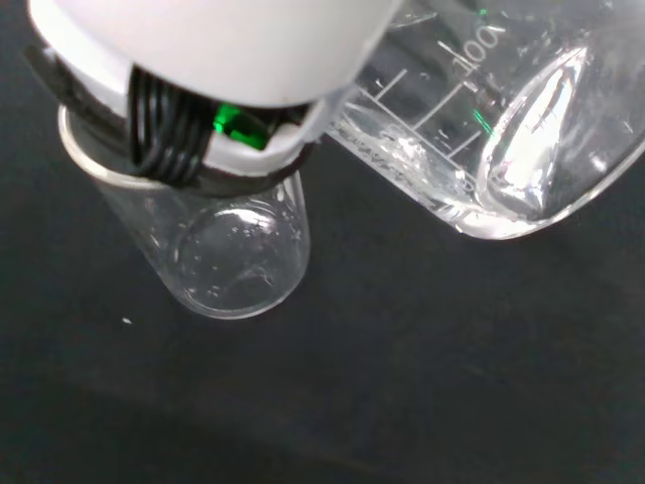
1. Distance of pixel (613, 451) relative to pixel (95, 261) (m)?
They're about 0.217 m apart.
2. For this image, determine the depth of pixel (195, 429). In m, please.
The camera is 0.230 m from pixel (195, 429).
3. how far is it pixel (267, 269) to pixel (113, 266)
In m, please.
My estimate is 0.067 m.
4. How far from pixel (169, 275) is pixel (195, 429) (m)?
The distance is about 0.064 m.
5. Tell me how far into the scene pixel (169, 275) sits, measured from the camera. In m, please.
I'd say 0.257 m.
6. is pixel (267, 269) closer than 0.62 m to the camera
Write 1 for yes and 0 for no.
1
